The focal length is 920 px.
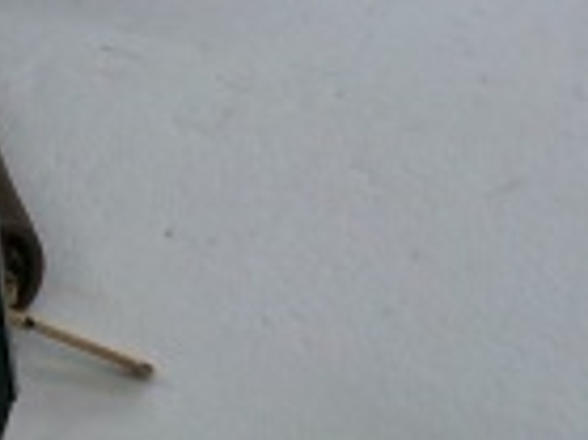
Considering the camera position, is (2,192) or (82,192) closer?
(2,192)

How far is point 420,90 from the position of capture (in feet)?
0.791

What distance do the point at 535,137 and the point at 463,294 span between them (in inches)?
2.25

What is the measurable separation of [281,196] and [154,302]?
0.041 m

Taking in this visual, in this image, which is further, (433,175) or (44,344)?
(433,175)

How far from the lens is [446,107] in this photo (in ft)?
0.772

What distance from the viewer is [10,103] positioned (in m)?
0.234

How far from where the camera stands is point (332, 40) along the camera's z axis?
10.11 inches

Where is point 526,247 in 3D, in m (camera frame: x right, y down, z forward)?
(0.050, 0.006, 0.199)

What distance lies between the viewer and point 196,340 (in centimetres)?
17.9

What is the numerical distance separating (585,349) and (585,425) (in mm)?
18

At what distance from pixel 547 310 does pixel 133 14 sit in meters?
0.146

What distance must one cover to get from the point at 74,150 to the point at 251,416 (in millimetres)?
88

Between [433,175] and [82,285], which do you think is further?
[433,175]

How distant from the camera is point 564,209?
0.209 metres

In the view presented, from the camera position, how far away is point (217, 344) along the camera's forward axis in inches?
7.01

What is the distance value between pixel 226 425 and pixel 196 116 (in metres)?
0.093

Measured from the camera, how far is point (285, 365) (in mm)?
174

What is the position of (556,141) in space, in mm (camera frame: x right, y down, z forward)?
(63, -18, 226)

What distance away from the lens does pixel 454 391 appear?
0.171 meters

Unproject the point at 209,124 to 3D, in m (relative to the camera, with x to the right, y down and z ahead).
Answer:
(-0.021, -0.023, 0.229)
